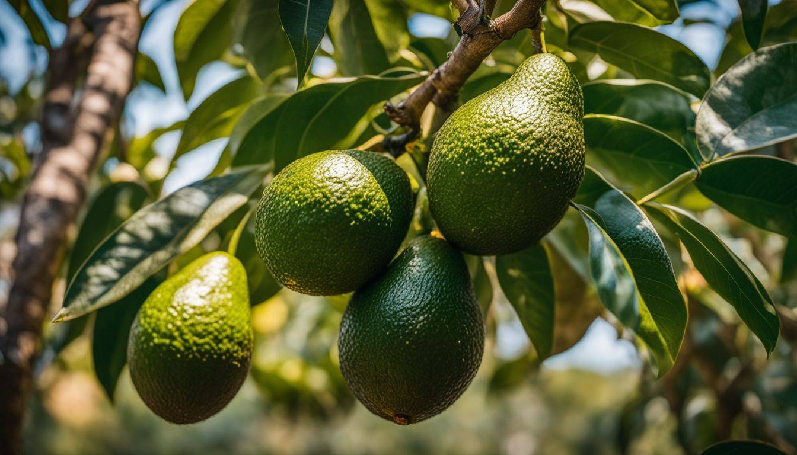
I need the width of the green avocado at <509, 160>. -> about 6.8 cm
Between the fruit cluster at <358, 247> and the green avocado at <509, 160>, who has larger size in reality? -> the fruit cluster
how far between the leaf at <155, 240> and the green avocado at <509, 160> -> about 20.5 cm
